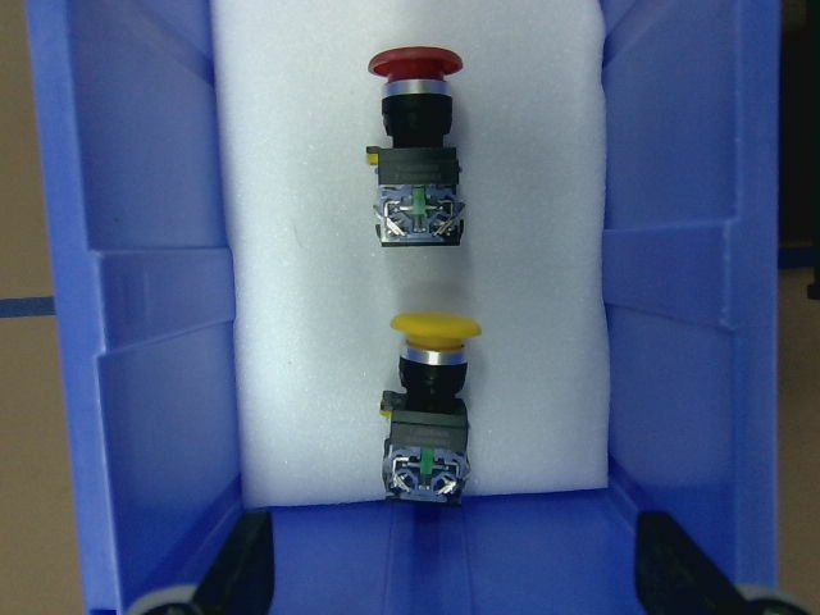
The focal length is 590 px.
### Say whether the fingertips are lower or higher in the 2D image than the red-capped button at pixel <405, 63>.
Lower.

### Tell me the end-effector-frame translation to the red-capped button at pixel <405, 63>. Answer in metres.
Left: 0.016 m, then up: 0.145 m, then forward: 0.090 m.

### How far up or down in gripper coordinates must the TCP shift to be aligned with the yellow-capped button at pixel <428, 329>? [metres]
Up: 0.039 m.

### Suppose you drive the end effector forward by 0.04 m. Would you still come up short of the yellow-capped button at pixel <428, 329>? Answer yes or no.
Yes.

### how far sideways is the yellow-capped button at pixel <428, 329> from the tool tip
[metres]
Left: 0.007 m.

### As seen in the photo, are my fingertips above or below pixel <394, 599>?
Above.

